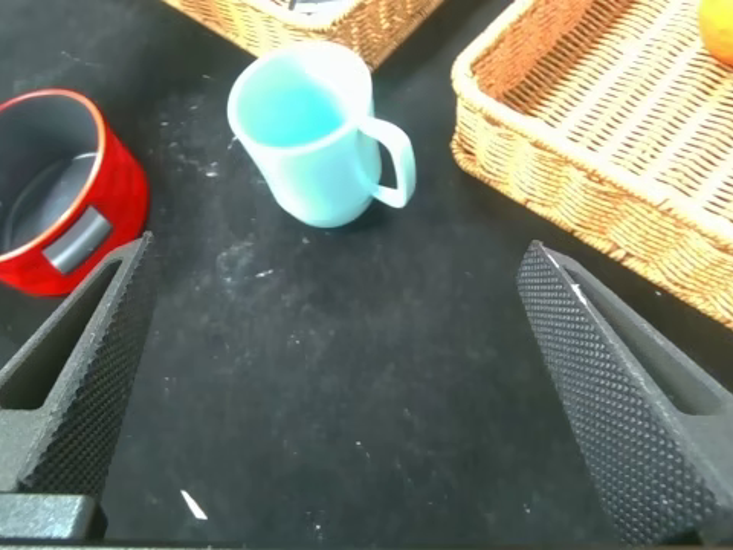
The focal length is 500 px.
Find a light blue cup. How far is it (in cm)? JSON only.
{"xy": [307, 129], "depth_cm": 31.5}
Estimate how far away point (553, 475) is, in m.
0.250
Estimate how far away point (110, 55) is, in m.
0.480
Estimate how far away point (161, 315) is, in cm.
35.0
